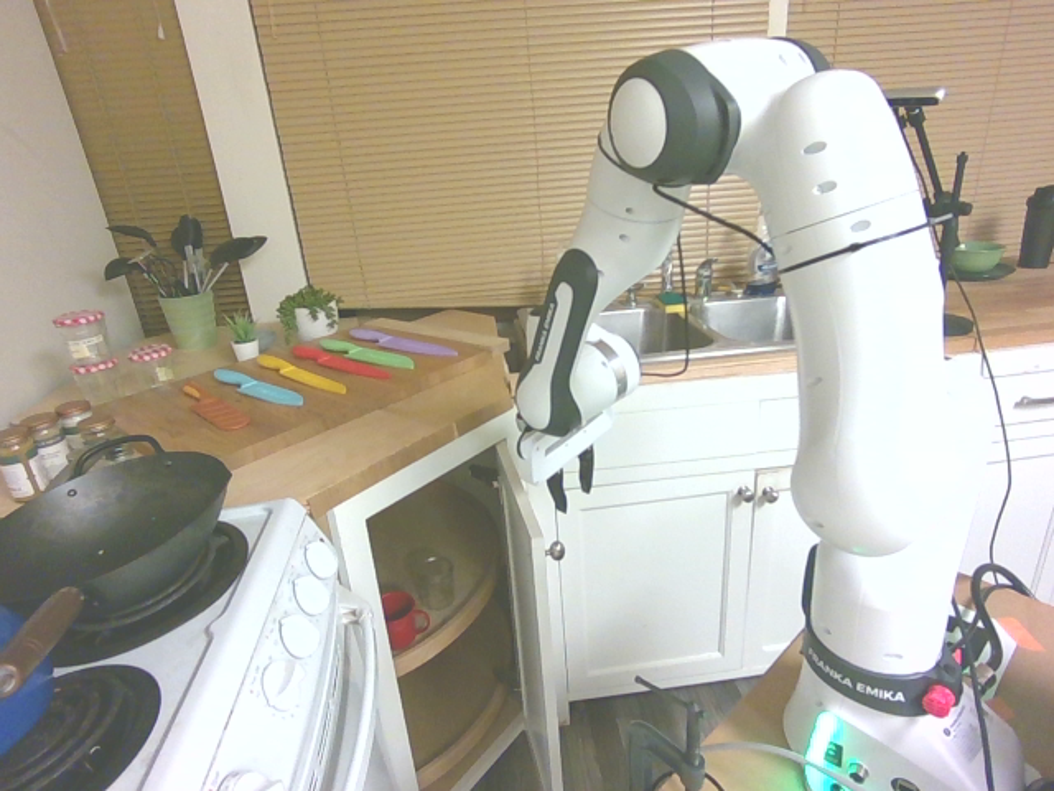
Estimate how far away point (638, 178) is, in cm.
65.1
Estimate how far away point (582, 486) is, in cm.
110.2
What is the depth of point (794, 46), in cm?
55.9
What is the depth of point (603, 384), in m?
0.835
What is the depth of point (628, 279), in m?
0.718
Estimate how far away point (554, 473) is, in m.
1.012
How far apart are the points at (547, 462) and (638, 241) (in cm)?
40.3
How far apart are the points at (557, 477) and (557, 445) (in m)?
0.060
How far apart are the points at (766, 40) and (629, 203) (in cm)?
18.5
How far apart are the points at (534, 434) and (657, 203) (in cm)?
41.1
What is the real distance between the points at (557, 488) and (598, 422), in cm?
12.5
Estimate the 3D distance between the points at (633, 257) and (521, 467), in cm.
39.2
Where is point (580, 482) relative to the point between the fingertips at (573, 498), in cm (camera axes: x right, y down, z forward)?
1.2, -2.6, 1.0
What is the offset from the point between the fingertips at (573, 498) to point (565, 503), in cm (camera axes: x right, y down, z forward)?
-1.6, 0.3, -3.4
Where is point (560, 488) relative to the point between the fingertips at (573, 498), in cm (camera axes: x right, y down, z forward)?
-2.5, -2.4, -5.4
